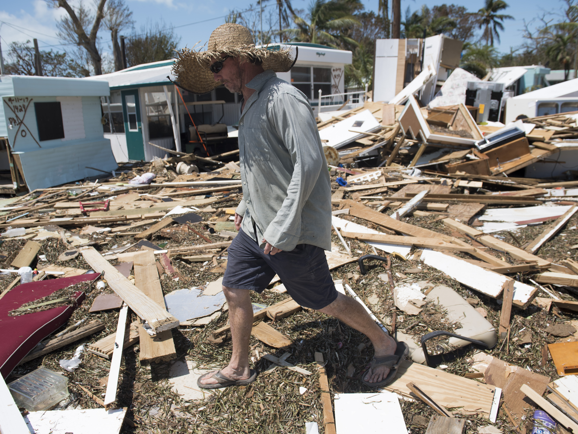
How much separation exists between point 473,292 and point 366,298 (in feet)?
3.13

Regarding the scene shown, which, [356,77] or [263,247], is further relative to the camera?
[356,77]

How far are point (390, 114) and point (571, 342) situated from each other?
10.8m

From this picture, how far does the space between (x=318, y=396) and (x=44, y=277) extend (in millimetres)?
3446

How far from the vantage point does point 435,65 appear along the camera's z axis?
17945mm

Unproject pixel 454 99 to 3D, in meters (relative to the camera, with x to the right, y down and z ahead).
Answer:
(6.57, -4.66, 15.58)

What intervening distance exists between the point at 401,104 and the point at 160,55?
22.6 m

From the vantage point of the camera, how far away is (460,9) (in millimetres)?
46937

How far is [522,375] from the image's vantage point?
8.04ft

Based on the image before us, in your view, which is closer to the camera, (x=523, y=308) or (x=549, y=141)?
(x=523, y=308)

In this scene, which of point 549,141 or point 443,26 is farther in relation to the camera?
point 443,26

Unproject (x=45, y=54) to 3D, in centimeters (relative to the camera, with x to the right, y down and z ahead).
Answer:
(-2047, -1363, 3183)

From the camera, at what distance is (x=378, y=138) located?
1094 centimetres

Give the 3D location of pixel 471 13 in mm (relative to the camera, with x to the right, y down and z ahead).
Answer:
(21499, -23884, 46212)

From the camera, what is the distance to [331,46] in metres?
30.1

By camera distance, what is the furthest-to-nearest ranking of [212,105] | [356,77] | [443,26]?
[443,26] → [356,77] → [212,105]

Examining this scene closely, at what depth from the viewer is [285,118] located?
201 centimetres

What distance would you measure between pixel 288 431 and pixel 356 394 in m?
0.49

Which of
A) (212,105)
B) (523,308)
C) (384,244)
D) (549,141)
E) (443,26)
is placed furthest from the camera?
(443,26)

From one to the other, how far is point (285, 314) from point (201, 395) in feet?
3.31

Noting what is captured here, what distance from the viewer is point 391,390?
248cm

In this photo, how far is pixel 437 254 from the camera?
4.05 m

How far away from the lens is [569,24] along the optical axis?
31.8m
